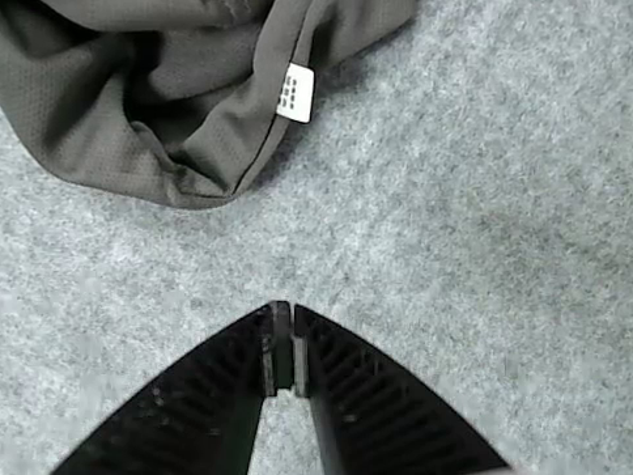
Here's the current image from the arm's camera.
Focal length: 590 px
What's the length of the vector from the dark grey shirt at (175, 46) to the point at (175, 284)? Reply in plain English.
The real-world distance between the dark grey shirt at (175, 46) and the point at (175, 284) is approximately 8.3 cm.
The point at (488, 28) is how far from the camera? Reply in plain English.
The point at (488, 28) has a depth from the camera of 19.1 cm.
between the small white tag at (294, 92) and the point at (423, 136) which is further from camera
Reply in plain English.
As for the small white tag at (294, 92) and the point at (423, 136), the farther away is the point at (423, 136).
